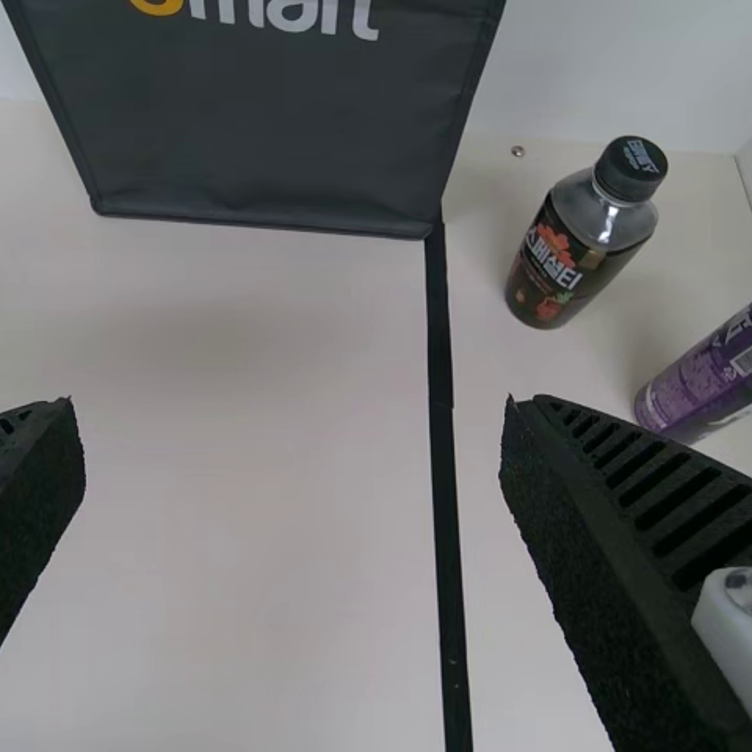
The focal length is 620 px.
- estimated width of the bottle at (x=597, y=215): 70 millimeters
